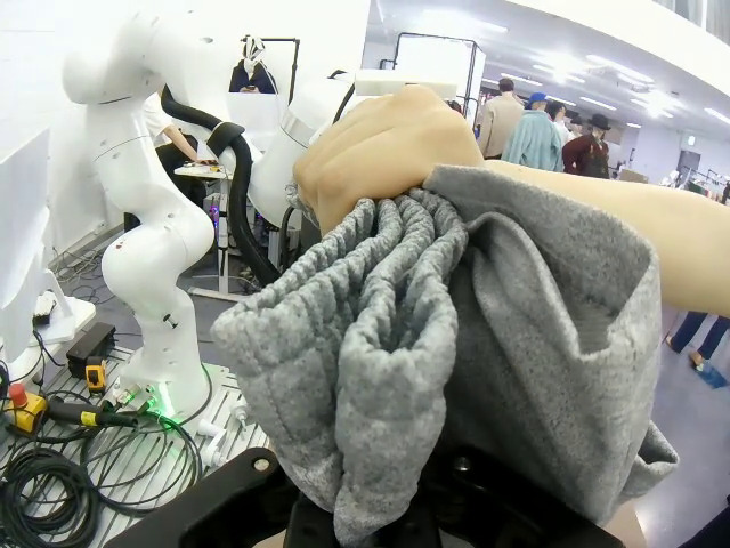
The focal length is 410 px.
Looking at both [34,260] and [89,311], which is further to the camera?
[89,311]

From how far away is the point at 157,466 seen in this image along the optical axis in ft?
2.101

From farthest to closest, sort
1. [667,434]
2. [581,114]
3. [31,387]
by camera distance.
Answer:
[581,114] → [667,434] → [31,387]

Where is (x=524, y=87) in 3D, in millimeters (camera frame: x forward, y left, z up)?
(5497, -2415, 3021)

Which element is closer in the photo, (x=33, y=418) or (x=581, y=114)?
(x=33, y=418)

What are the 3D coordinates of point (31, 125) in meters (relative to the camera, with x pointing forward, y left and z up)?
(1.933, 2.206, 1.061)

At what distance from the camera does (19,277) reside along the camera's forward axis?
0.607m

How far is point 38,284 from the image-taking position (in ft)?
2.353

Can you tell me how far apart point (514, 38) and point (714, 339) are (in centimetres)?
426.0

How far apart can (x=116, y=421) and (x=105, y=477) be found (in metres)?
0.109

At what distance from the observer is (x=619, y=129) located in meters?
5.498

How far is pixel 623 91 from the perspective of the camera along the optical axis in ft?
16.115

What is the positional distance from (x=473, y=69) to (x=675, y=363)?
3.602m

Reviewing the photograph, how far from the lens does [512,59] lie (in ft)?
16.838

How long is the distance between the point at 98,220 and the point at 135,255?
10.718 feet

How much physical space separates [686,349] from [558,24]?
139.25 inches

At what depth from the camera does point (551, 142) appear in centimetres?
347.6

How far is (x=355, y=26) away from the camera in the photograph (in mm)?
3471

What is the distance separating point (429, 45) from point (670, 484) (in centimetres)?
457.5

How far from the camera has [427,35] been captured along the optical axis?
402.4 cm

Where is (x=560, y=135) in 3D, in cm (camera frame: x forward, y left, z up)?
(353.8, -189.5, 146.1)

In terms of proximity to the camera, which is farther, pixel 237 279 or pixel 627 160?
pixel 627 160

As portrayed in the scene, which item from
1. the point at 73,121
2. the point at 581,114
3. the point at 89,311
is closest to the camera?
the point at 89,311
